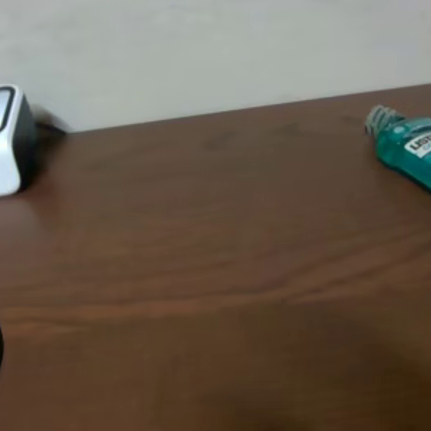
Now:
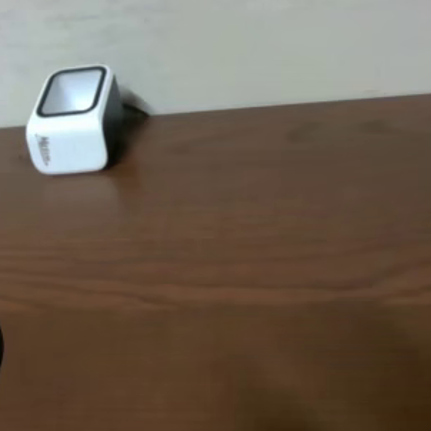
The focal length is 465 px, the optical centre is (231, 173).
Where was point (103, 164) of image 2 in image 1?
[16, 187]
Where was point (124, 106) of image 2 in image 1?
[38, 125]
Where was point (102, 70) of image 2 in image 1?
[10, 90]
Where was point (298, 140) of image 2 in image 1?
[215, 149]
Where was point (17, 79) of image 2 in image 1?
out of view
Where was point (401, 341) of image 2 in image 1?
[309, 337]
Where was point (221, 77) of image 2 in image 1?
[136, 91]
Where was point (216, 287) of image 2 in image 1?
[132, 303]
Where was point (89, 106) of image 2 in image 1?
out of view
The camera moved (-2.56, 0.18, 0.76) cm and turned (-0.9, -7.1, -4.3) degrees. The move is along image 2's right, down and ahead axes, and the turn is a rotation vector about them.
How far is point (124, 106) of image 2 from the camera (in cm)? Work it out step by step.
Match in image 1: (38, 125)
Lens distortion: small
With the camera's turn undone = (38, 125) rotated by (0.9, 7.1, 4.3) degrees = (106, 108)
Shift in x = 106 - 124 = -18 px
Pixels from centre = 106 - 231 = -125 px
Depth = (focal length * move right - pixels from centre * move ahead) / shift = (465 * (-2.56) - (-125) * 0.76) / (-18) = (-1190.4 - (-95)) / (-18) = -1095.4 / (-18) = 60.9 cm
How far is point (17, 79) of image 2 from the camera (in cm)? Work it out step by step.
Match in image 1: out of view, so can't triangulate
Depth by eye: about 61.3 cm
